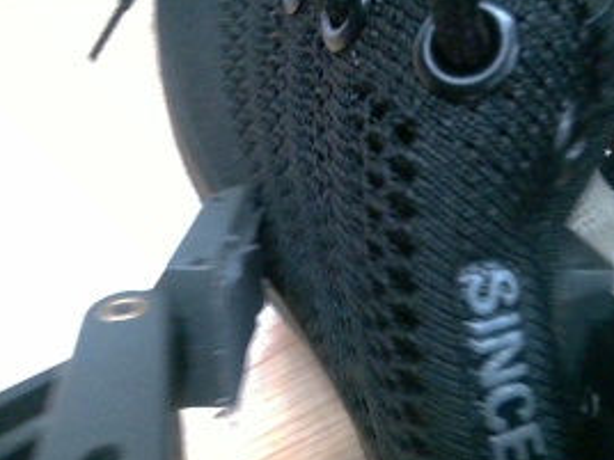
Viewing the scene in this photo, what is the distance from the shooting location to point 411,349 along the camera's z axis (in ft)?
0.222

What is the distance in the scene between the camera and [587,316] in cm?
7.1

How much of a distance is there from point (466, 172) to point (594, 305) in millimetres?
31

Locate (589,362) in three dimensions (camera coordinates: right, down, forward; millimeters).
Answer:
(43, 20, 72)

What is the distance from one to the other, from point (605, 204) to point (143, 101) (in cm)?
14.5

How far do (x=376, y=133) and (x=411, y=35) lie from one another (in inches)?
0.51

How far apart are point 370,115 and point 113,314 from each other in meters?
0.048

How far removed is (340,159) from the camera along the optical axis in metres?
0.072

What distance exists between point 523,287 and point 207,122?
0.234 feet

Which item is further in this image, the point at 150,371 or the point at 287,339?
the point at 287,339

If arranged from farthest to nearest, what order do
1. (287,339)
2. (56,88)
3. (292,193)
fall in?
(56,88) > (287,339) > (292,193)

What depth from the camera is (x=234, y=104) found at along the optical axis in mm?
97

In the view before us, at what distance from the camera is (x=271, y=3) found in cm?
8.3

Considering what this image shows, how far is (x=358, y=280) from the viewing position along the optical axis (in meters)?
0.073

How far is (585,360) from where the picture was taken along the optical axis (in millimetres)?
72

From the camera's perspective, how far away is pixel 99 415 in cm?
5.8

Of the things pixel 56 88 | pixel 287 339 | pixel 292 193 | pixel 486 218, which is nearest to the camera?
pixel 486 218

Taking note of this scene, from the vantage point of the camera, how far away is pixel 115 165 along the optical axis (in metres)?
0.151

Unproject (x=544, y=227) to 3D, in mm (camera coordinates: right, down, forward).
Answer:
(31, 0, 63)

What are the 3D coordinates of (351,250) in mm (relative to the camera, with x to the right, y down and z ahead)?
(7, 3, 73)

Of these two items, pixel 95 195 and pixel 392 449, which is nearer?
pixel 392 449

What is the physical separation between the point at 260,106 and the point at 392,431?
59 mm

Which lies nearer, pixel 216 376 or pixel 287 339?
pixel 216 376
